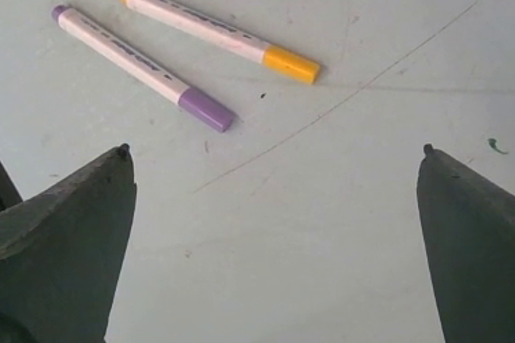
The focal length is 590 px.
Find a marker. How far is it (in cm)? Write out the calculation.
Pixel: (185, 96)
Endpoints: (53, 10), (229, 124)
Size in the image = √((229 − 53)² + (124 − 10)²) = 210 px
Actual size ≈ 12.3 cm
Distance from the camera = focal length × actual size ÷ size in the image = 590 × 12.3 ÷ 210 = 34.6 cm
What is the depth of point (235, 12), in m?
0.339
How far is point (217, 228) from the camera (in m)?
0.340
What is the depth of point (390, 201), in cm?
32.8
